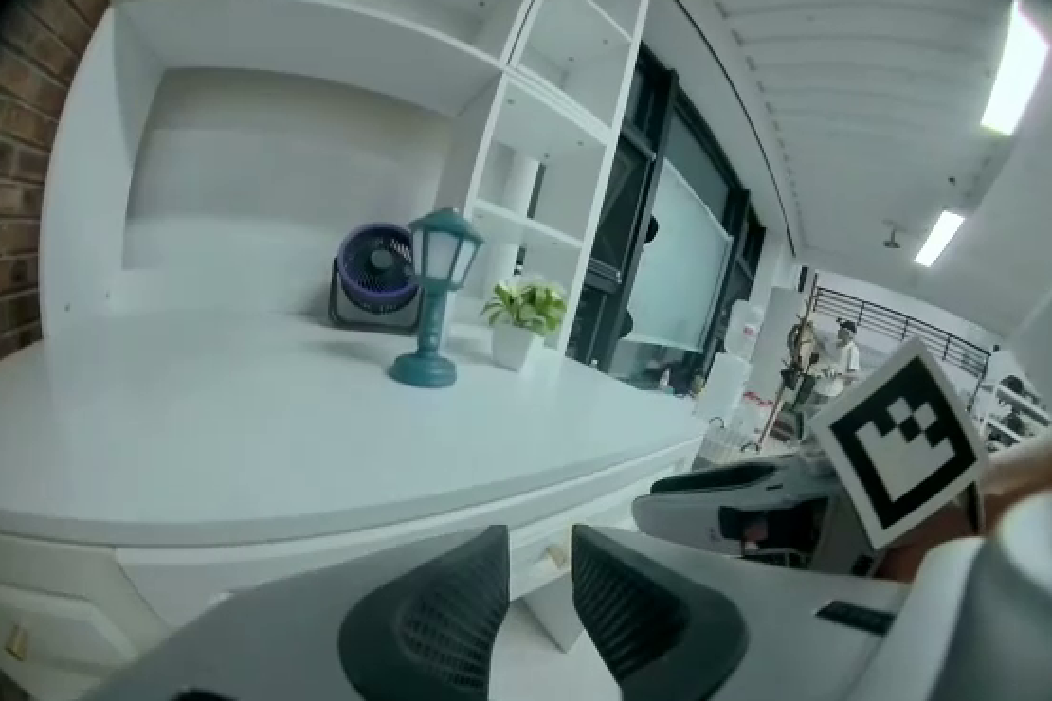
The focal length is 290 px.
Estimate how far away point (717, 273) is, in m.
2.494
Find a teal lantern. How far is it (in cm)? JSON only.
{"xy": [446, 241], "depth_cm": 25.3}
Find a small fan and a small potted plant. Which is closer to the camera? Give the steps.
Small fan: at (374, 290), depth ≈ 44.0 cm
Small potted plant: at (526, 307), depth ≈ 39.3 cm
Depths: 39.3 < 44.0
Closer to the camera: small potted plant
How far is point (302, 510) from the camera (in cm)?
11.0
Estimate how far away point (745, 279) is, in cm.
286.6
